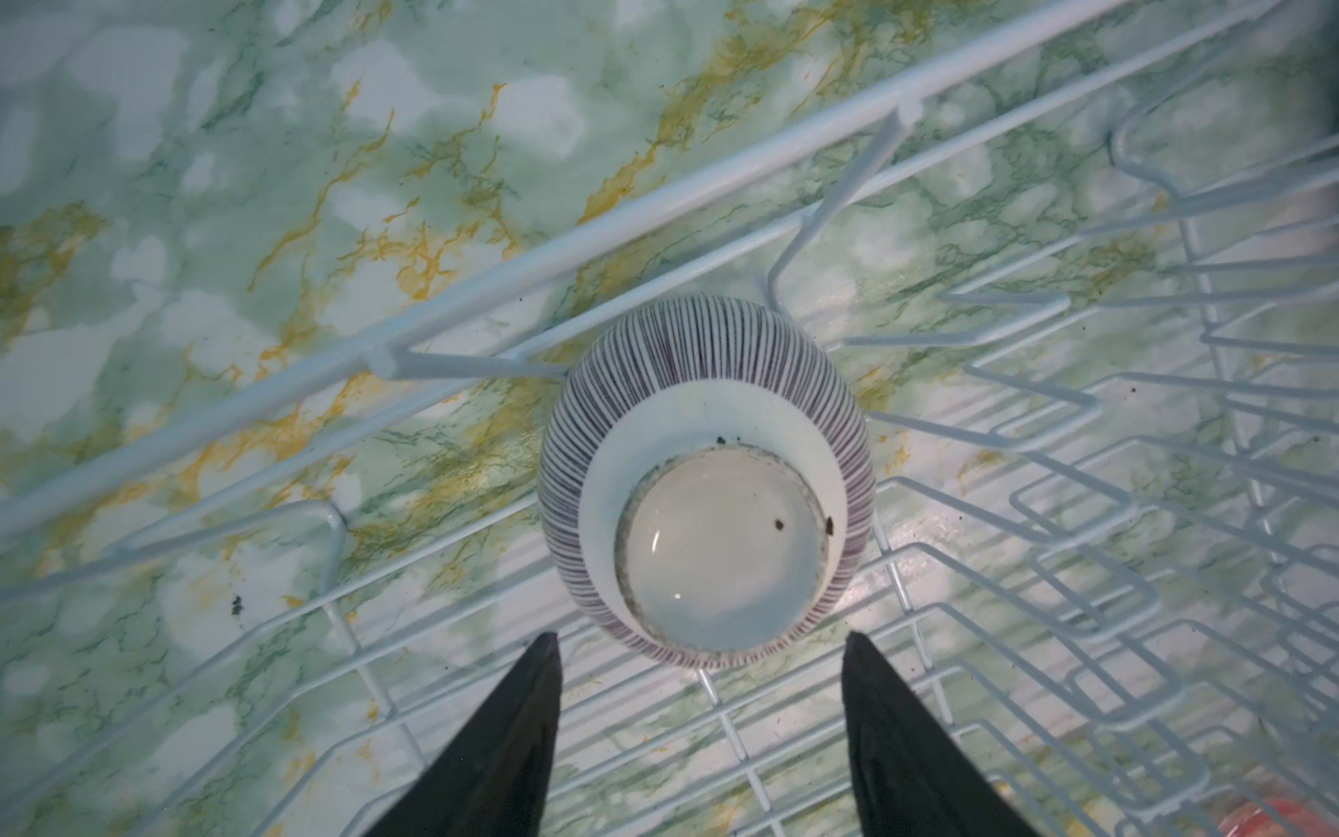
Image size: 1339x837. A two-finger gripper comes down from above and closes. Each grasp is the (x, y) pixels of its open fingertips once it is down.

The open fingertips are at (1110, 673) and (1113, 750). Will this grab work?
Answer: Yes

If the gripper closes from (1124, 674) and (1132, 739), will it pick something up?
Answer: Yes

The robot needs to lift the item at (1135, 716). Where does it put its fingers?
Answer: [[1130, 677], [1135, 733]]

